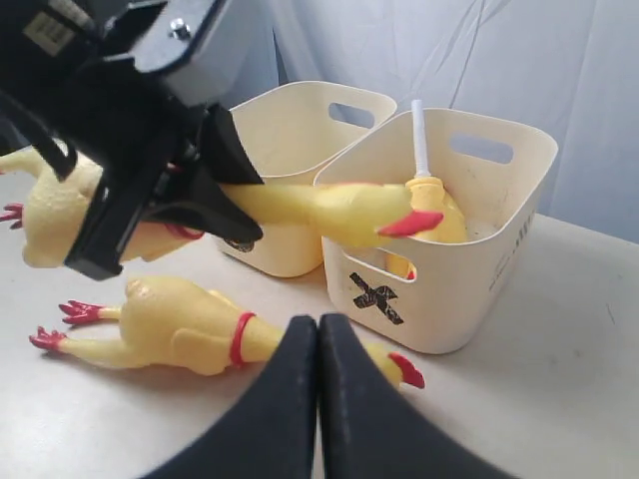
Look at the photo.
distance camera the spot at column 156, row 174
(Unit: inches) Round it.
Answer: 9 inches
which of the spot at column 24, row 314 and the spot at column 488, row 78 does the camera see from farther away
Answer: the spot at column 488, row 78
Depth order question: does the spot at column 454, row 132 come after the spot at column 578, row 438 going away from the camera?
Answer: yep
